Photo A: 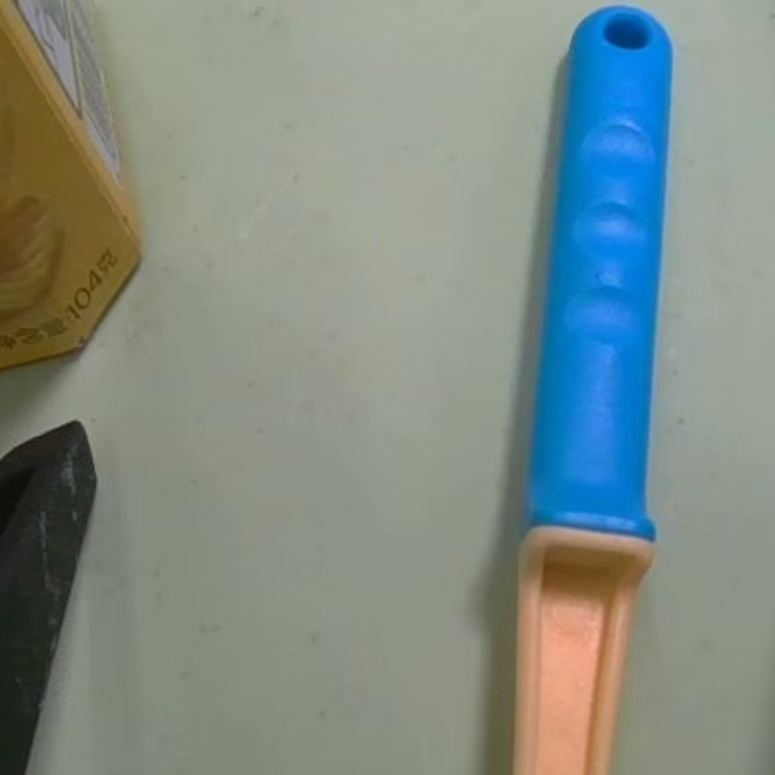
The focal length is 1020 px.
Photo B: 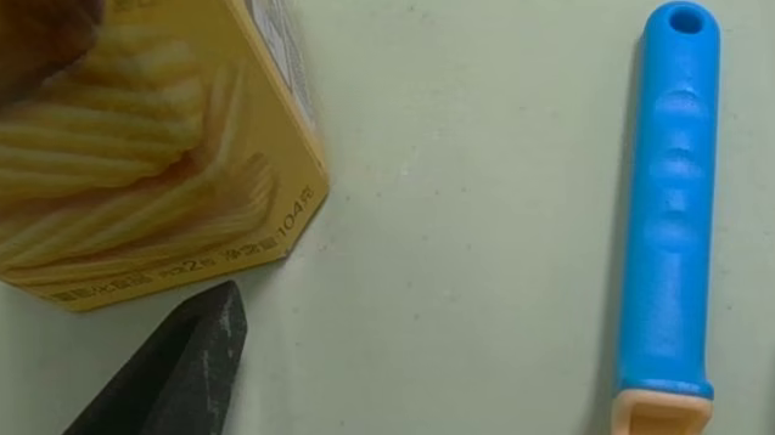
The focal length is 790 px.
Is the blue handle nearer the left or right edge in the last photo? Right
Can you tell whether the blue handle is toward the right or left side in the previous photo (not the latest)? Right
